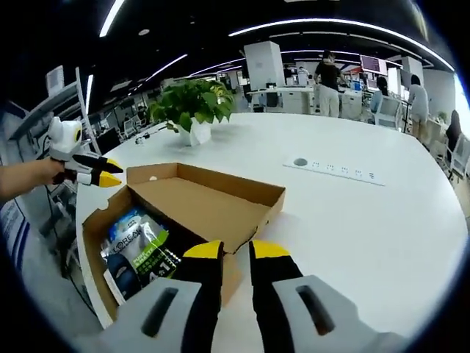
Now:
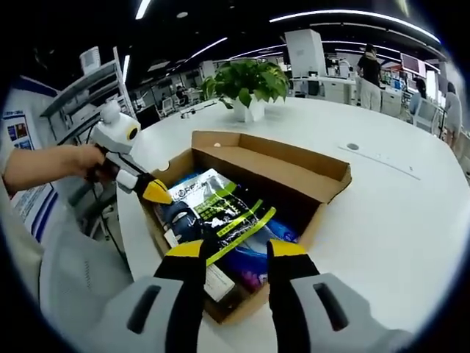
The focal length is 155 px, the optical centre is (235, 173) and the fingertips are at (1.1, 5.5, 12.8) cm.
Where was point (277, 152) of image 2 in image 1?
[214, 182]
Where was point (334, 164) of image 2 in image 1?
[269, 190]
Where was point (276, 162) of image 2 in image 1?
[212, 195]
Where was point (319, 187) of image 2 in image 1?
[242, 224]
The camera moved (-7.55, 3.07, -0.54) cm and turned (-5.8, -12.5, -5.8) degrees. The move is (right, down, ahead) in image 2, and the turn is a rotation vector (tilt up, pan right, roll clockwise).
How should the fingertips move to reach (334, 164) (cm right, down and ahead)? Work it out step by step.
In image 1: (269, 190)
Lens distortion: too large to triangulate
Estimated depth ≈ 25.3 cm
Right of the camera ≈ 18.9 cm
Down from the camera ≈ -1.8 cm
From the fingertips = (right, down, depth) - fingertips = (18.9, -1.8, 25.3) - (1.1, 5.5, 12.8) = (17.8, -7.3, 12.5) cm
Between the fingers? no
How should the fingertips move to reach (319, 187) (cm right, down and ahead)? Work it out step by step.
In image 1: (242, 224)
Lens distortion: too large to triangulate
Estimated depth ≈ 19.2 cm
Right of the camera ≈ 11.6 cm
Down from the camera ≈ 1.9 cm
From the fingertips = (right, down, depth) - fingertips = (11.6, 1.9, 19.2) - (1.1, 5.5, 12.8) = (10.5, -3.6, 6.4) cm
Between the fingers? no
